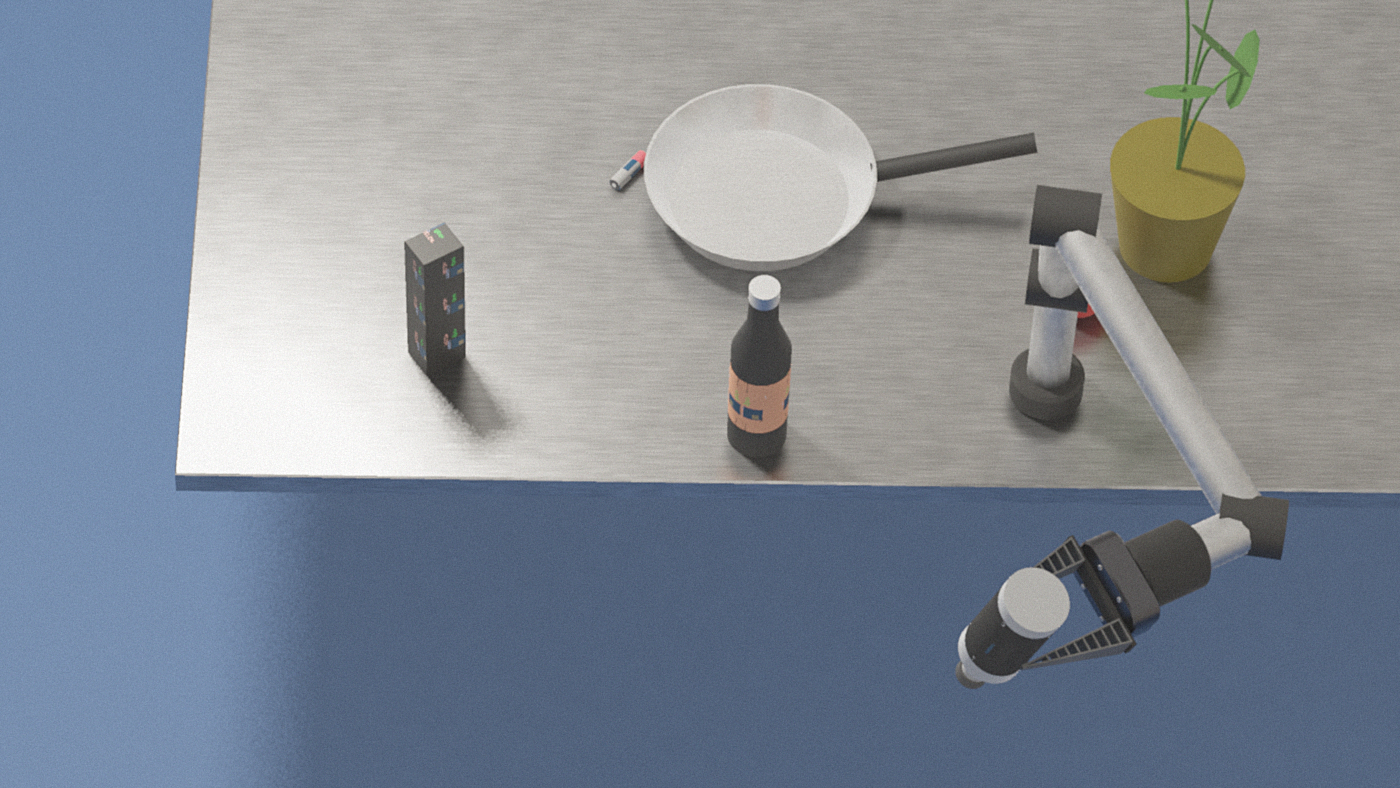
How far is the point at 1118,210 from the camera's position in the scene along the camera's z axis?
17.152 feet

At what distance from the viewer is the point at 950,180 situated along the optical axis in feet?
17.575

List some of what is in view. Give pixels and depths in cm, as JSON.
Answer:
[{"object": "battery", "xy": [628, 170], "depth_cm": 533.6}, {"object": "pan", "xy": [778, 174], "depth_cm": 535.1}]

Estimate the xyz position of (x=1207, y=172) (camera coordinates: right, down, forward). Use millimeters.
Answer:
(514, -224, 5209)

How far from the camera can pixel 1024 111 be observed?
5.418 metres

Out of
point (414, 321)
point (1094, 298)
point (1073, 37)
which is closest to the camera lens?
point (1094, 298)

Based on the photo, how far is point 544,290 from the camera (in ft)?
17.232

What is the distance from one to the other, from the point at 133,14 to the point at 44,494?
0.760 m

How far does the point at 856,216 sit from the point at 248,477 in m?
0.687

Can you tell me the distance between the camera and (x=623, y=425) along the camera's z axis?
5.148m

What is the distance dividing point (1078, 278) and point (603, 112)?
0.790 m

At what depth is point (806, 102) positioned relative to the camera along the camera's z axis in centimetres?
536.8

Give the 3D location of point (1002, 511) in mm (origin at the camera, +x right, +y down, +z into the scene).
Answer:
(355, 138, 6041)

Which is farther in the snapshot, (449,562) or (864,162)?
(449,562)

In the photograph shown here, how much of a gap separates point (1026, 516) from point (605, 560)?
498 mm

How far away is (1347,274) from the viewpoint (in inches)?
208.34

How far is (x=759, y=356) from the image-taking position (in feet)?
16.434

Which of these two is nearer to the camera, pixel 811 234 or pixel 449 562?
pixel 811 234
